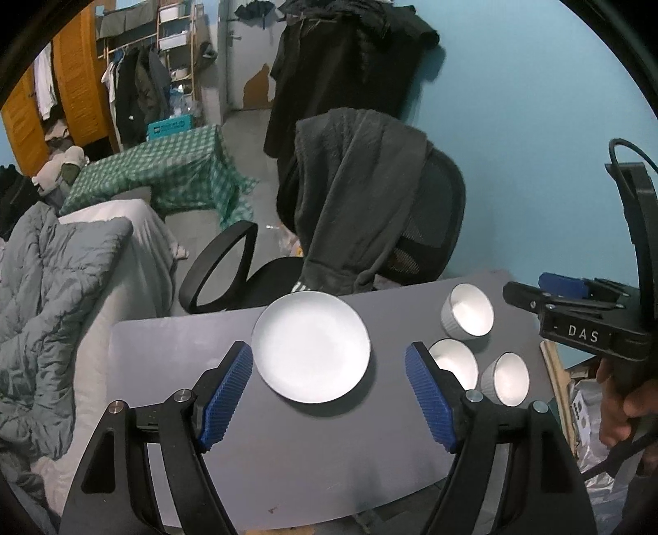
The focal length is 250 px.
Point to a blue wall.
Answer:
[535,144]

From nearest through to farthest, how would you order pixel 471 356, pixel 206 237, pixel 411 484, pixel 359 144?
pixel 411 484, pixel 471 356, pixel 359 144, pixel 206 237

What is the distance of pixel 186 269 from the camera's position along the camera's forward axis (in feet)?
3.705

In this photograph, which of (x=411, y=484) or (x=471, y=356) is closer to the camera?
(x=411, y=484)

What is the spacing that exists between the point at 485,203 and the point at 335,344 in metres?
0.583

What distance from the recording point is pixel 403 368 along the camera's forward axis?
38.7 cm

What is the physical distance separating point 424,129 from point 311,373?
2.897 feet

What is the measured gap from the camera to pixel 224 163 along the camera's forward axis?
1.324 metres

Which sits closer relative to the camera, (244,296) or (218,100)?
(244,296)

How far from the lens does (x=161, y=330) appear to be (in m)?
0.352

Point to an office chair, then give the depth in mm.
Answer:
(424, 231), 522 mm

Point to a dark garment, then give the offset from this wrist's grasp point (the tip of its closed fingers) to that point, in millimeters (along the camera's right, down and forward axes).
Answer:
(354,194), offset (58, -217, 395)

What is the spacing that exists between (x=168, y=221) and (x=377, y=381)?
1.450m

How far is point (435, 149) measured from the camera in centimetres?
43.5

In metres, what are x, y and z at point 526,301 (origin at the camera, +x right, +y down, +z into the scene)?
(0.137, 0.016, 0.133)

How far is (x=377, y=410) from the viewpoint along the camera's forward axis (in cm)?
34.6

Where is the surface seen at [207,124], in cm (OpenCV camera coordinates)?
(-107.7, -138.3, 176.8)

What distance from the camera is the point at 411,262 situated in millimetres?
585

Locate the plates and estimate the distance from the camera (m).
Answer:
(310, 347), 0.373 m

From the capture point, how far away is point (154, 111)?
1.123m

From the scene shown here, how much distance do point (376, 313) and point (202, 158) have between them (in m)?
1.210
